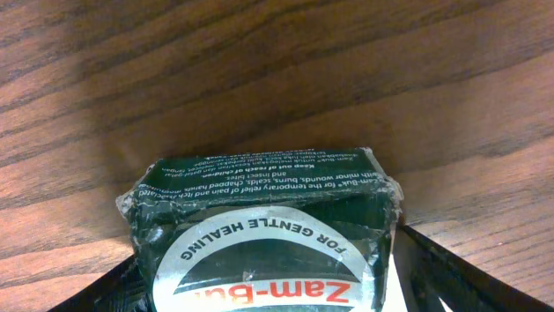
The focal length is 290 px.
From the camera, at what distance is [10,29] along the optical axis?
0.07 metres

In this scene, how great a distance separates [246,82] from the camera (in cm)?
7.7

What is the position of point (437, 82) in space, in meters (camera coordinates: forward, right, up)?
(0.078, 0.044, 0.020)

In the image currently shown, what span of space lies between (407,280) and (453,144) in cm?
4.4

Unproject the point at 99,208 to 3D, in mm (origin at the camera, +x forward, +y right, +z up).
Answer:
(91, -57, -17)

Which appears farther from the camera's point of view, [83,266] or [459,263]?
[83,266]

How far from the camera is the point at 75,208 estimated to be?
0.298 feet

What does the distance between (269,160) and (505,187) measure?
0.08 meters

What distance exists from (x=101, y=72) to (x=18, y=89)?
0.078ft

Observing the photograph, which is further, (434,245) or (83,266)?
(83,266)

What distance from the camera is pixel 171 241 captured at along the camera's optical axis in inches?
2.58

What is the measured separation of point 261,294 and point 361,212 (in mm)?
31

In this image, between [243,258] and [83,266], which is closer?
[243,258]

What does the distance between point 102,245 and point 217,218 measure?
0.193ft

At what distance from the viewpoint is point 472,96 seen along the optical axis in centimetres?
7.9

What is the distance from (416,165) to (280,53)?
0.05 m

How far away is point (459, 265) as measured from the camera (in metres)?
0.07

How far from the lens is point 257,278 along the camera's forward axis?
0.07m

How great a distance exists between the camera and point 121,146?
0.273 ft

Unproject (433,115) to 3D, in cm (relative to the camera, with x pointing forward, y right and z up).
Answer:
(8.1, 4.5, 1.1)

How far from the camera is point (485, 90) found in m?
0.08
